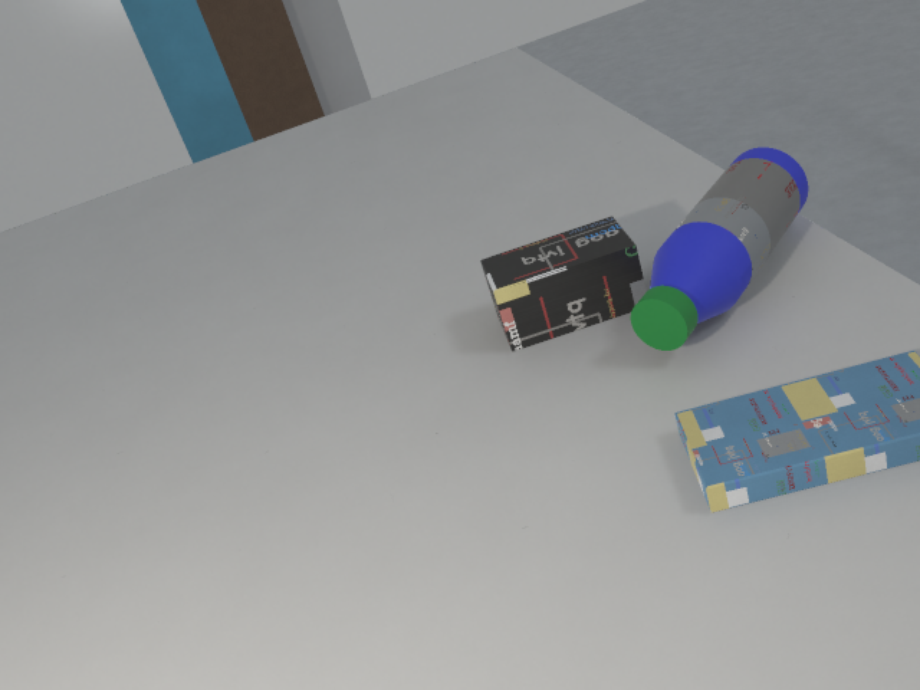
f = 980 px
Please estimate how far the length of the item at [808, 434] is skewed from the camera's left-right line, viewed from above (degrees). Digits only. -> 2
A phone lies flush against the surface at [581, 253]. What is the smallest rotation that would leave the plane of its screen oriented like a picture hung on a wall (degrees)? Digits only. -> 89
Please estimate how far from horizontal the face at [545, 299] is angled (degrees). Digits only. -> 90
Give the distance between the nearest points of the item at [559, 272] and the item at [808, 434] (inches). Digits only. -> 4.7
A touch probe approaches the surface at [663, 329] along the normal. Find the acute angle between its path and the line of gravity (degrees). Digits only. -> 90
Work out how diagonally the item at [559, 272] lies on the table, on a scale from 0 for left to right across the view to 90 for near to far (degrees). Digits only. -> 8
